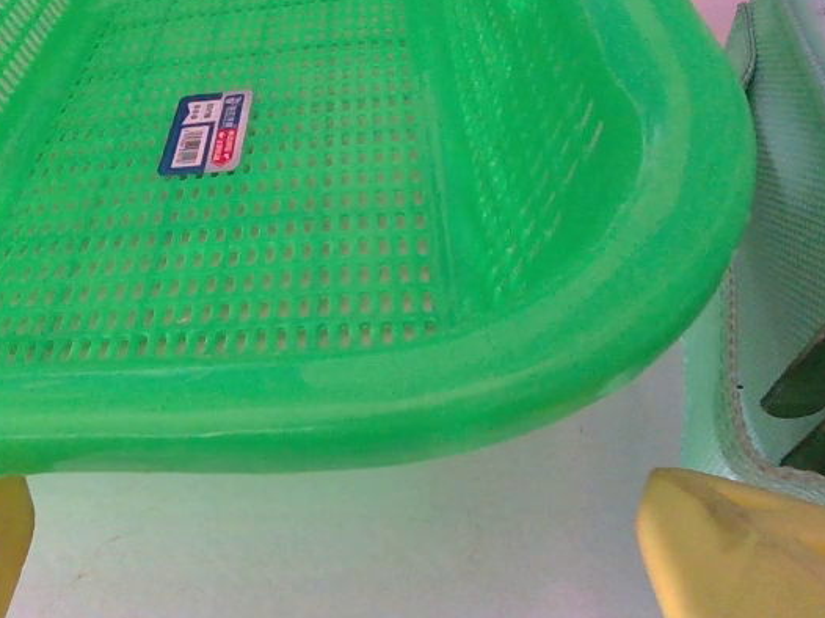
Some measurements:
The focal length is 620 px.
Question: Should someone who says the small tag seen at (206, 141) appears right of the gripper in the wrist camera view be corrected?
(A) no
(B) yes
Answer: B

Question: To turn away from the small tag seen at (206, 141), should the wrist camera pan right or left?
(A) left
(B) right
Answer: B

